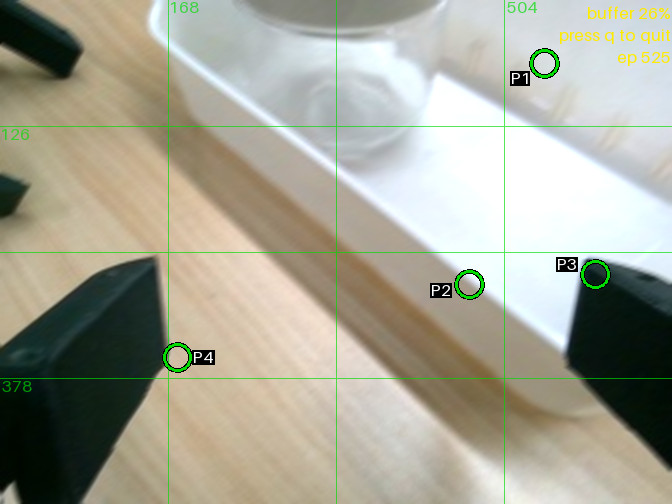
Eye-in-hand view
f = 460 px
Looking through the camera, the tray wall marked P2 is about 11.8 cm away.
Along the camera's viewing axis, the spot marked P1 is 20.9 cm out.
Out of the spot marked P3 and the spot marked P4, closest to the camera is the spot marked P3.
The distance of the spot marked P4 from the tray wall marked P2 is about 10.1 cm.
